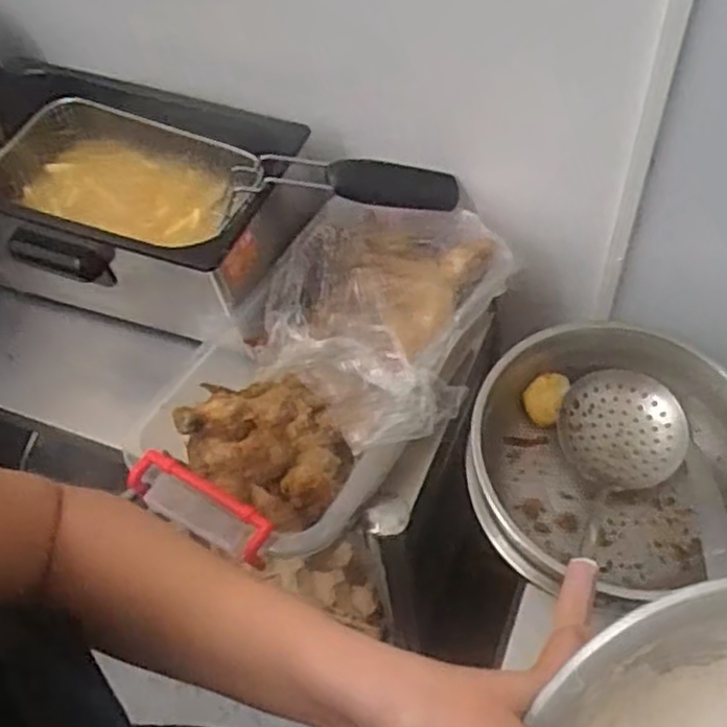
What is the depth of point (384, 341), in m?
0.61
